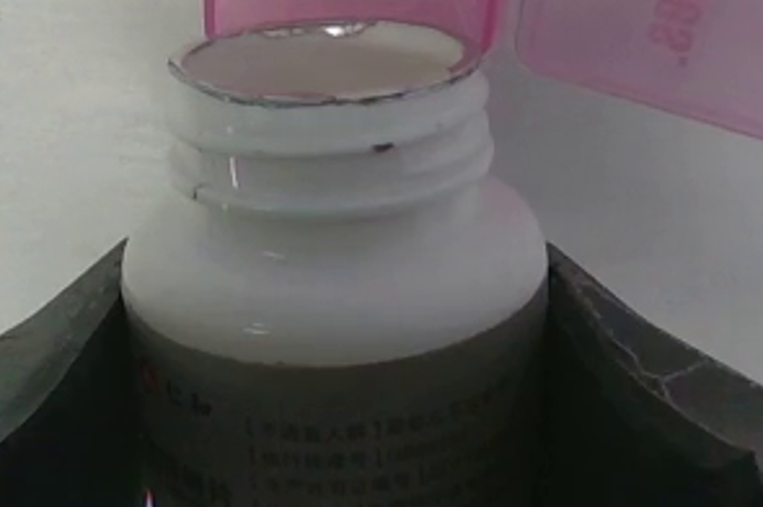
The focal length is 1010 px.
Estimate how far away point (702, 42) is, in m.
0.121
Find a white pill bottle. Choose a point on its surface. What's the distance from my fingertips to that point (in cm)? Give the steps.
Where the fingertips would meet: at (344, 260), depth ≈ 14.9 cm
White pill bottle: at (337, 278), depth ≈ 10.0 cm
Forward = object depth - fingertip depth = 10.0 - 14.9 = -4.9 cm
Right of the fingertips ≈ 0.0 cm
Down from the fingertips ≈ -0.4 cm
Straight-line distance = √(forward² + right² + down²) = √((-4.9)² + 0.0² + (-0.4)²) = 4.9 cm
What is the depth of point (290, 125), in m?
0.096
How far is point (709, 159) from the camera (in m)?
0.172
